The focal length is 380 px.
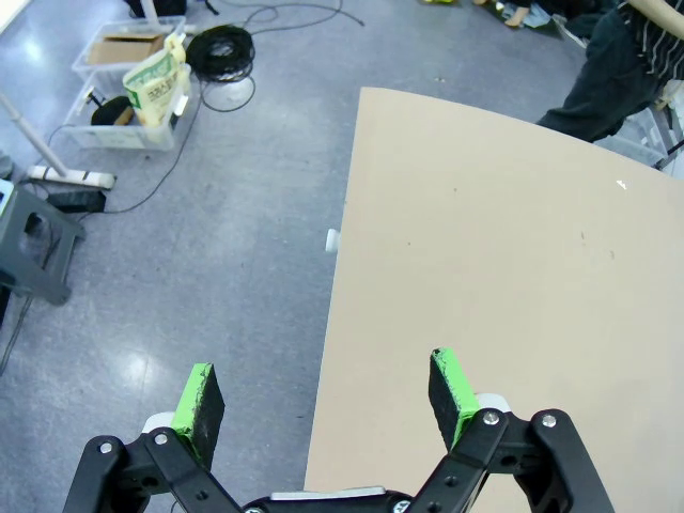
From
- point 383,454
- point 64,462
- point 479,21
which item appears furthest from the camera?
point 479,21

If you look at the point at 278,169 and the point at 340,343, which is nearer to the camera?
the point at 340,343

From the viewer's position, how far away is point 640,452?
36.9 cm

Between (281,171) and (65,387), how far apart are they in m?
1.260

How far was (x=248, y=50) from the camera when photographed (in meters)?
1.616

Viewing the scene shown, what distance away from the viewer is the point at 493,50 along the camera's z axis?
1.865 metres

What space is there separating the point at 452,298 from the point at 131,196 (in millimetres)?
1511

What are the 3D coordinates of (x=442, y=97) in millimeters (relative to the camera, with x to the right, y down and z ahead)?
(449, -860, 1688)

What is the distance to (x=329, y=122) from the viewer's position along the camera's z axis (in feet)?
5.228

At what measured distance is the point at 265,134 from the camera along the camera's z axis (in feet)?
5.100

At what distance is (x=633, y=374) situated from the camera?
40.2cm

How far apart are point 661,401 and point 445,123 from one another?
497mm

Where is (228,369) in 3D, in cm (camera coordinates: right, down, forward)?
(-42.2, 32.3, 126.9)

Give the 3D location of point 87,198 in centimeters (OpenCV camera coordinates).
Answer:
(-116.5, -34.6, 141.5)

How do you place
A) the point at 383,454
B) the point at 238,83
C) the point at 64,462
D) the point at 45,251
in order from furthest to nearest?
1. the point at 238,83
2. the point at 45,251
3. the point at 64,462
4. the point at 383,454

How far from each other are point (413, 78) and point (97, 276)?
1.697m

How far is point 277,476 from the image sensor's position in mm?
1166

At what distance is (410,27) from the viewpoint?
186.0 centimetres

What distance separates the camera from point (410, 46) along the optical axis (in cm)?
179.9

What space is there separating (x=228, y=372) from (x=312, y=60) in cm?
149.5

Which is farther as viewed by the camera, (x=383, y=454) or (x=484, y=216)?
(x=484, y=216)

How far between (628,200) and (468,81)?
5.078 feet

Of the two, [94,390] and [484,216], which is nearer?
[484,216]
